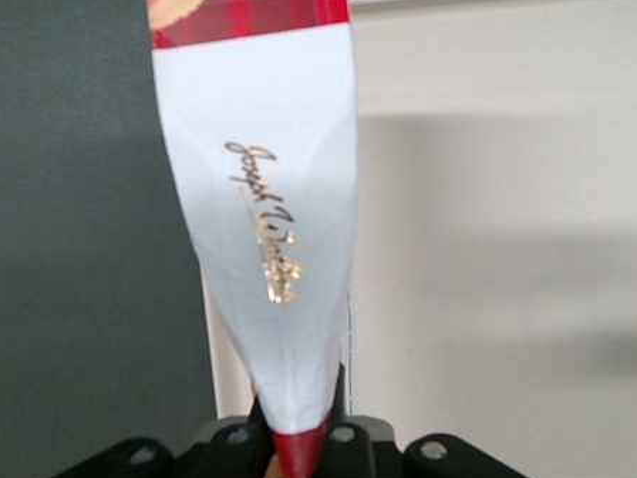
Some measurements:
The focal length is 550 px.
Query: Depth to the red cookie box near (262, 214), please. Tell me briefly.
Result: The distance from the camera to the red cookie box near (262, 214) is 11.3 centimeters.
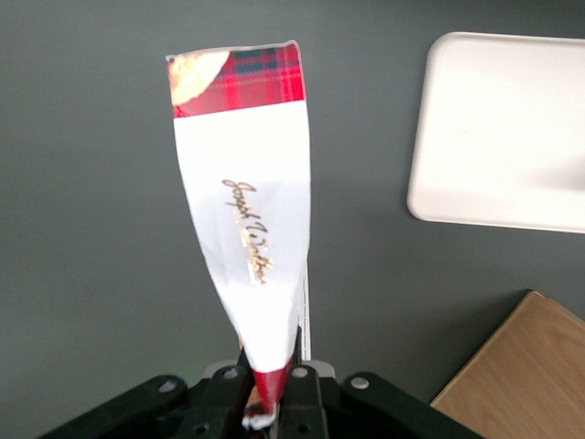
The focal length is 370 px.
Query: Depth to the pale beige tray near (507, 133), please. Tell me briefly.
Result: The distance from the camera to the pale beige tray near (507, 133) is 52.2 centimeters.
